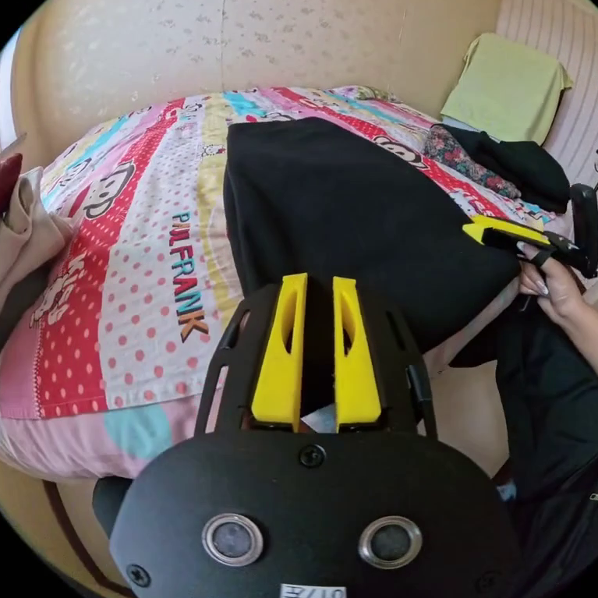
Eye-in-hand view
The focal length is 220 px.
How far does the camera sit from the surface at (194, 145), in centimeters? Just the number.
41.3
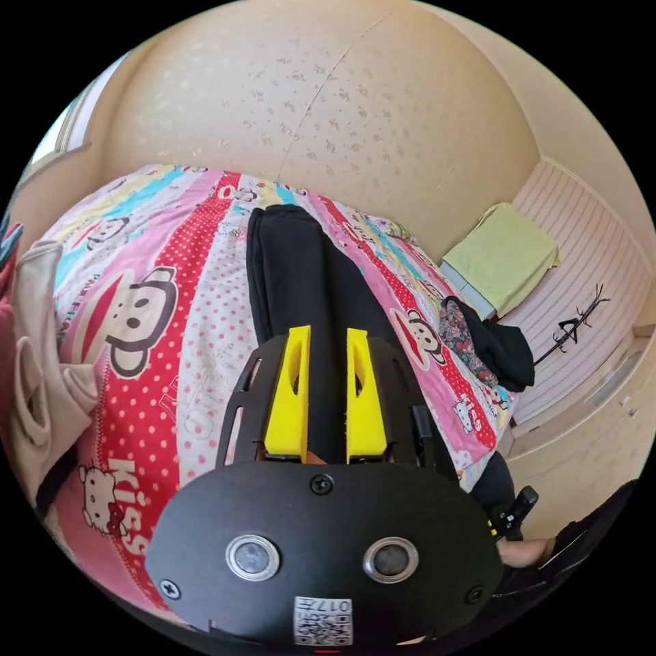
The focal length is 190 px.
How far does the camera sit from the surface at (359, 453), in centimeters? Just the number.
6.0
